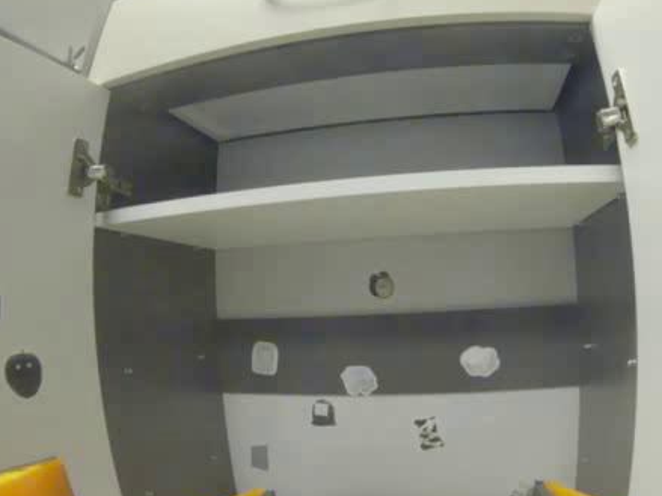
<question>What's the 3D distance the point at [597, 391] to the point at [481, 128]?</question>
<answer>15.9 inches.</answer>
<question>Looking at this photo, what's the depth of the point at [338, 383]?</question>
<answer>24.2 inches.</answer>
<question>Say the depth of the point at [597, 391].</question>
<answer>18.1 inches.</answer>
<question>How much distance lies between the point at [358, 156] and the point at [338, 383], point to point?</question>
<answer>13.5 inches.</answer>
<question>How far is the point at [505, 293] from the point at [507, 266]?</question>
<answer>1.6 inches.</answer>
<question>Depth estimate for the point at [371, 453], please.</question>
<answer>23.5 inches.</answer>
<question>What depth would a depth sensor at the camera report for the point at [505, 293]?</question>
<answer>23.1 inches.</answer>
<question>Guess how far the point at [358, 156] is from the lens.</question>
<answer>25.3 inches.</answer>
